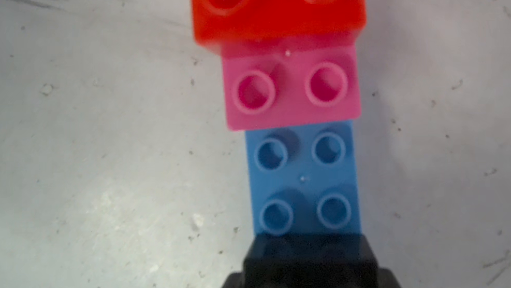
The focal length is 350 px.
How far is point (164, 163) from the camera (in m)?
0.123
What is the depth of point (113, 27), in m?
0.122
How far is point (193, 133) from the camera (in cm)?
12.3
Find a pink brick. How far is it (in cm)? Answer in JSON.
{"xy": [286, 87], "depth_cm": 9.1}
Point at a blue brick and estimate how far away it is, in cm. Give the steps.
Position in the image: (300, 161)
Opposite edges: (250, 186), (356, 176)
Size in the image = √((356 - 250)² + (186 - 176)²) = 106 px
True size ≈ 3.0 cm
Distance from the camera = focal length × true size / size in the image = 350 × 3.0 / 106 = 9.9 cm
